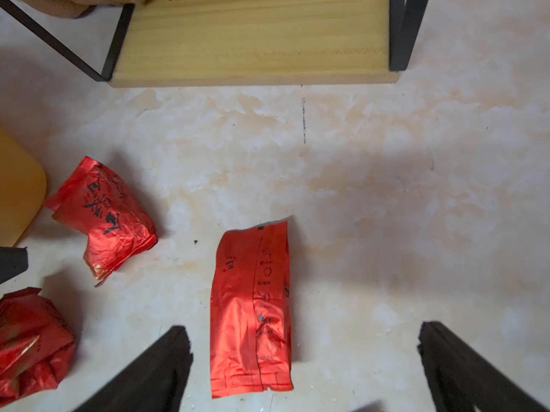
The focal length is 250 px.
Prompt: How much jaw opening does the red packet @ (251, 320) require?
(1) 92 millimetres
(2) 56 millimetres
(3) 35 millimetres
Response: 2

